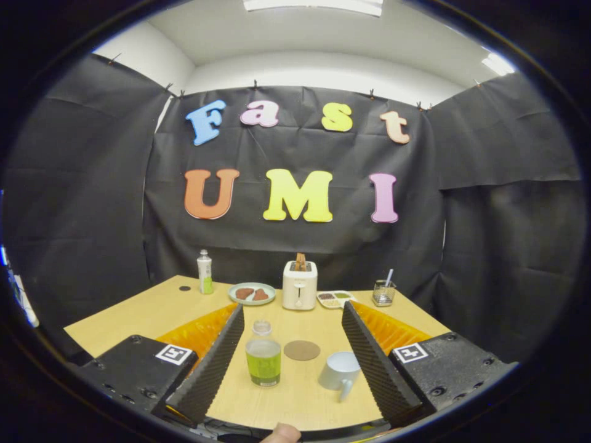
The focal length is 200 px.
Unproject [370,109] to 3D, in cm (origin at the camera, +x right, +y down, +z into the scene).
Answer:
(50.0, -85.3, 103.8)

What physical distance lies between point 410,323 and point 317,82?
5.343 feet

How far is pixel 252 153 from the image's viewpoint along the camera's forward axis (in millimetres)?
1016

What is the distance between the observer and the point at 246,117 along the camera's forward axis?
3.373 ft

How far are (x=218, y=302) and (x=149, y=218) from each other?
2.289 ft

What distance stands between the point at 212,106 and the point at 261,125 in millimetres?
421

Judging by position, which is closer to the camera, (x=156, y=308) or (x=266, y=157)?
(x=156, y=308)

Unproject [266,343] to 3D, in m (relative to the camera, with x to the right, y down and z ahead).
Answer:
(-0.045, 0.223, 0.256)

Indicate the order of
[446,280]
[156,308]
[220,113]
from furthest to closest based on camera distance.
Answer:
[220,113], [446,280], [156,308]

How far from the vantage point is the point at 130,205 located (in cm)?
79.5

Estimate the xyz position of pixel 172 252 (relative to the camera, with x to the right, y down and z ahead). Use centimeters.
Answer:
(-67.5, 19.3, 92.4)

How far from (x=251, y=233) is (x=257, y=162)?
0.438 meters

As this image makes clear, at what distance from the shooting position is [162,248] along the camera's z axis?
0.914 m

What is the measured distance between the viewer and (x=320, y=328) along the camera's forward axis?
0.531m

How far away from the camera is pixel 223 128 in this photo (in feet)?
3.348

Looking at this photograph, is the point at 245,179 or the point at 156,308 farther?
the point at 245,179

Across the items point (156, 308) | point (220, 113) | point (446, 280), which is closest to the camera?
point (156, 308)

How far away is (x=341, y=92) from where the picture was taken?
103.9 cm

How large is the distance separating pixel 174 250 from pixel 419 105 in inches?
78.66

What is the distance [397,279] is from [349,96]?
1.340m

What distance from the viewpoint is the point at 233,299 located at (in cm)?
68.4

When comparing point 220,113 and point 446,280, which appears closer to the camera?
point 446,280

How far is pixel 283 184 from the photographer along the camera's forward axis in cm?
99.9
